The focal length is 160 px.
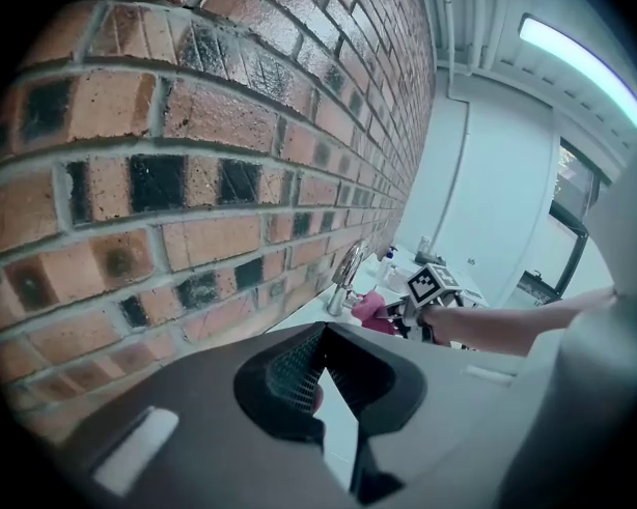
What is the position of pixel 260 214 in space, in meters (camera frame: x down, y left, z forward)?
(-0.050, 0.071, 0.183)

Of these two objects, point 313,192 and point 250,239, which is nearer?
point 250,239

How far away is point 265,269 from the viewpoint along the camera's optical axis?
231 millimetres

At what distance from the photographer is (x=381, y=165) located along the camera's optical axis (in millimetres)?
430

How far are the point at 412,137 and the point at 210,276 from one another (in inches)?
39.96

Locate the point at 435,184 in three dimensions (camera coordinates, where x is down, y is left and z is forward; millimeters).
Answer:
(-649, -1075, 1164)

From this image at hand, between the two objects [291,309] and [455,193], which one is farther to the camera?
[455,193]

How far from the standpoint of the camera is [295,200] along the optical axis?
21.9 cm

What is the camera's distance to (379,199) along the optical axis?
55.6cm

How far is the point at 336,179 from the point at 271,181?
0.493 feet

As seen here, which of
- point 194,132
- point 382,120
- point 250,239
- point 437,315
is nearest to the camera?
point 194,132

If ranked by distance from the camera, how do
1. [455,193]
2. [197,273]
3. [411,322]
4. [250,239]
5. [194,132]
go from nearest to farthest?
[194,132] < [197,273] < [250,239] < [411,322] < [455,193]

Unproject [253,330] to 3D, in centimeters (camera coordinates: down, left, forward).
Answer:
(14.4, 12.3, 27.1)

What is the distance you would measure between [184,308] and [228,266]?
7.2cm

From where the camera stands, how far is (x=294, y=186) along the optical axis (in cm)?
20.5

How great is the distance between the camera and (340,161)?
0.262 m

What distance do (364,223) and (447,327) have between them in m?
0.405

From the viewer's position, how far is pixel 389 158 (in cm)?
46.5

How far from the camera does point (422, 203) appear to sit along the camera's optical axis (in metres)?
1.276

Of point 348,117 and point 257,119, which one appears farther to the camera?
point 348,117

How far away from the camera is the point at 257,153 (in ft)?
0.467

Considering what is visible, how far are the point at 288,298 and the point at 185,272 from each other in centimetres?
22.1

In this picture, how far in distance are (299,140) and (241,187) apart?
0.322 ft
